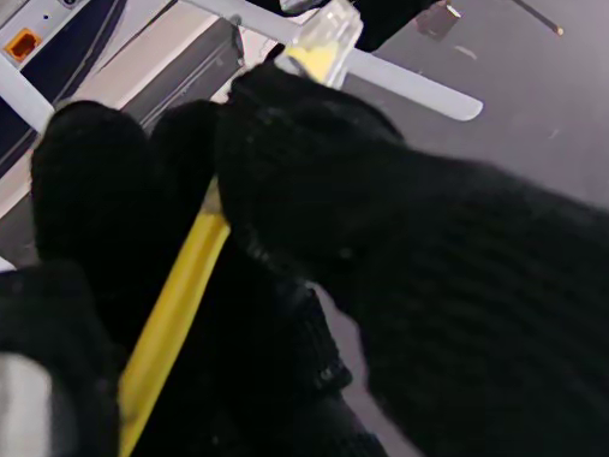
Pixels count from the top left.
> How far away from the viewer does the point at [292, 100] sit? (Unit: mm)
81
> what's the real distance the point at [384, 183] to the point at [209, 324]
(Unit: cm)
5.2
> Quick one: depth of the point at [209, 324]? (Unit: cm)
10.8
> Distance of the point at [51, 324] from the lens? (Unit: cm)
6.1
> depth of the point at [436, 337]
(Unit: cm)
5.8
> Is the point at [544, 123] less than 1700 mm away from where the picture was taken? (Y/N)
Y.
